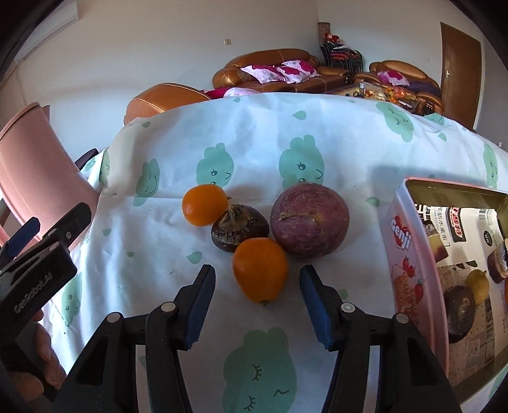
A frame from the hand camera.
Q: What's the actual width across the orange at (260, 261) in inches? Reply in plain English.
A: I'd say 1.2 in.
